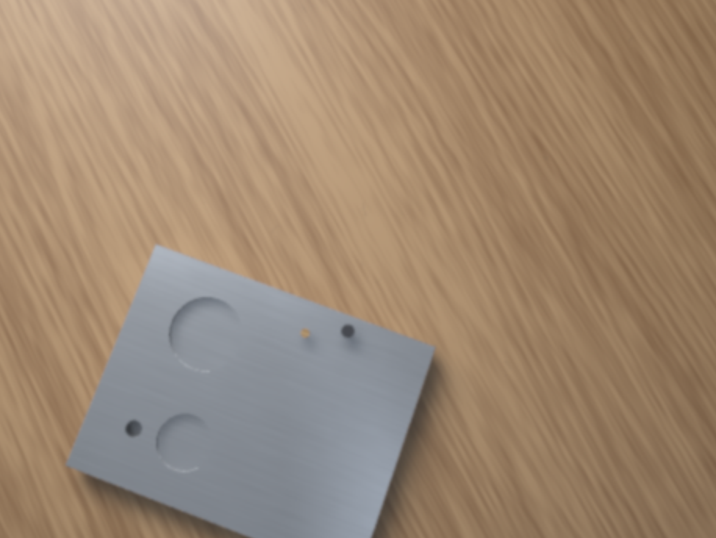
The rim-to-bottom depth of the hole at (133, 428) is 1.1 cm.
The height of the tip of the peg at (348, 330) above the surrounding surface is 0.8 cm.
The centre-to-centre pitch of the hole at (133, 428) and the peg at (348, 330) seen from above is 14.9 cm.
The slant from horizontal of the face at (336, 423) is 0 degrees.
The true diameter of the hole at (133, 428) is 1.1 cm.
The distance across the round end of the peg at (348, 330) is 0.9 cm.
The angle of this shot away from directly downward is 7 degrees.
